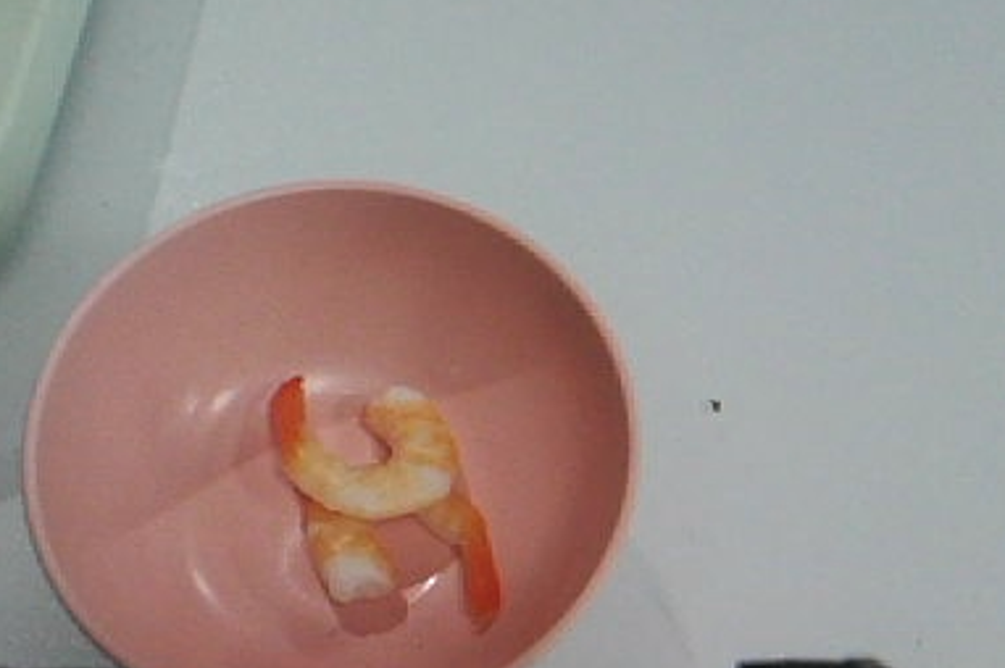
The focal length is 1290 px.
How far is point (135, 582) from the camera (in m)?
0.296
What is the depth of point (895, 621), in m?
0.325
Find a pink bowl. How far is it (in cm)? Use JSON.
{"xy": [359, 285], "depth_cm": 33.1}
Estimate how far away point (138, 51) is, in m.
0.415
